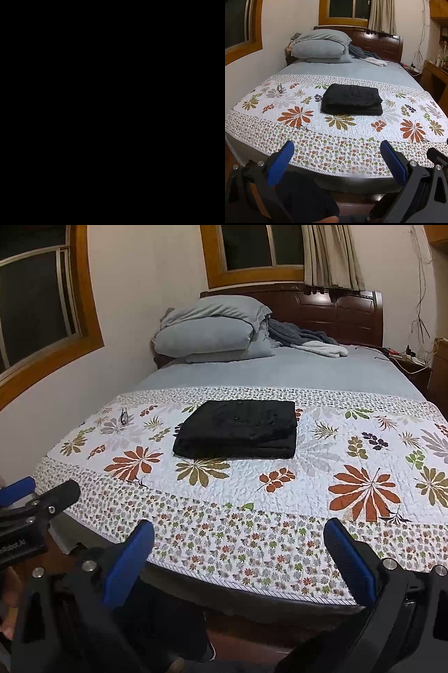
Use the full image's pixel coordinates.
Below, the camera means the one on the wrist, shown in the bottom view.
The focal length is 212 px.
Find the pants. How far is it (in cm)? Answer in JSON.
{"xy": [239, 428], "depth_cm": 53.4}
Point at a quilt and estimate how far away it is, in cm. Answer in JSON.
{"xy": [359, 449], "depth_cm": 49.7}
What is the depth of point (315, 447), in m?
0.54
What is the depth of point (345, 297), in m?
1.35
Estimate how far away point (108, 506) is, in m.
0.45
